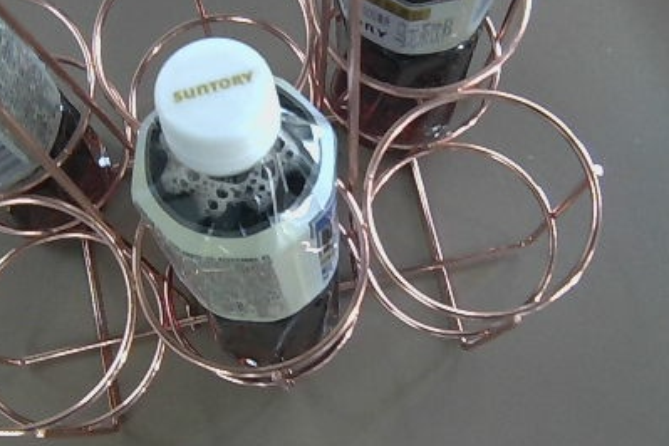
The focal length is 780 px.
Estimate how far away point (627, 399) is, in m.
0.39
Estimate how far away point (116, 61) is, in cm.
43.1
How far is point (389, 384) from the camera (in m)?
0.39
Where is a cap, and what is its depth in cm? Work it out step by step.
Location: (215, 89)
Edge pixels: (201, 39), (234, 172)
Span in pixels = sqrt((234 - 201)^2 + (172 - 39)^2) = 137 px
Physical span ≈ 3.5 cm
Distance from the camera = focal length * physical span / span in pixels = 780 * 3.5 / 137 = 19.9 cm
